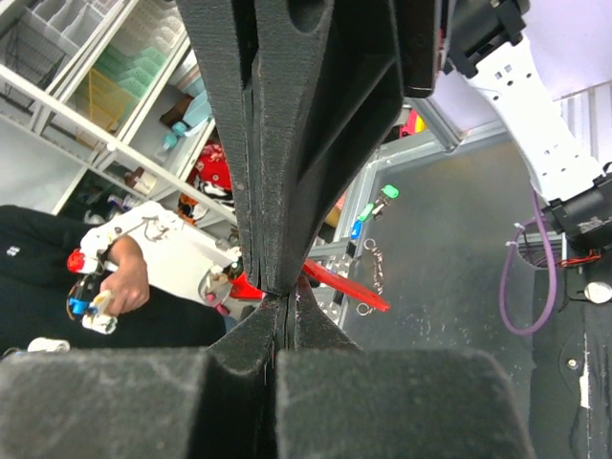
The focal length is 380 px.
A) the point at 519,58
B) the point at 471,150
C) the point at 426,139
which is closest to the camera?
the point at 519,58

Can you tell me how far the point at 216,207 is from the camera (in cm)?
196.1

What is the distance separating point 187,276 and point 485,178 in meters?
1.976

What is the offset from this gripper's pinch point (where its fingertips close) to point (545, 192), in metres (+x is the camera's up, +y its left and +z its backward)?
(0.065, -0.284, -0.287)

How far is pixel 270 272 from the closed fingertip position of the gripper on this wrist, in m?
0.040

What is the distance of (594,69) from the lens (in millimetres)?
618

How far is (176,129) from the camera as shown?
2.156 m

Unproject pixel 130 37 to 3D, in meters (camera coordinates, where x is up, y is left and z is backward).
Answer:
(1.025, 0.942, -1.963)

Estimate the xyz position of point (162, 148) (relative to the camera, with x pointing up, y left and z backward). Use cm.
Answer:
(48.9, 86.5, -220.7)

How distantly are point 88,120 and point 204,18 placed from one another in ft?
6.303

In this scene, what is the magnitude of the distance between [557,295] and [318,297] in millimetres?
485

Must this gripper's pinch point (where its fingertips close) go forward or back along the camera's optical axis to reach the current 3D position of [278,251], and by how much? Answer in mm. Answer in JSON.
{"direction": "back", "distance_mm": 43}

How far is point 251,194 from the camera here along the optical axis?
0.331ft

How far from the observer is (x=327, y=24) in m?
0.076

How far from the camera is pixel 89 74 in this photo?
165.3 cm

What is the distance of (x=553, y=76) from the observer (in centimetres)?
65.1

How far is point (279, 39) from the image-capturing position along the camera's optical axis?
3.08 inches

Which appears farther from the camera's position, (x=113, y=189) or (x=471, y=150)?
(x=113, y=189)

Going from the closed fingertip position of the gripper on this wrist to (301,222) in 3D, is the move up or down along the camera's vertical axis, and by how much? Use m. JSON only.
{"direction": "up", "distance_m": 0.022}

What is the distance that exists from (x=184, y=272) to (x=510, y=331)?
2.058m

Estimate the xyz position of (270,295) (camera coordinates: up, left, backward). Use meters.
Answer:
(-0.020, 0.012, -0.117)

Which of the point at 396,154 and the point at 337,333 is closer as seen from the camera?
the point at 337,333

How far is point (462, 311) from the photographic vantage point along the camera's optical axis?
0.616 metres

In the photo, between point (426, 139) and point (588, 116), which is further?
point (426, 139)

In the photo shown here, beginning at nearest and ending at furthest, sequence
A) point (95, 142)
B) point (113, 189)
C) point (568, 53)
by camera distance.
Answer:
point (568, 53) < point (95, 142) < point (113, 189)

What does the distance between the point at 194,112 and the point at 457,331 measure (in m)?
1.874
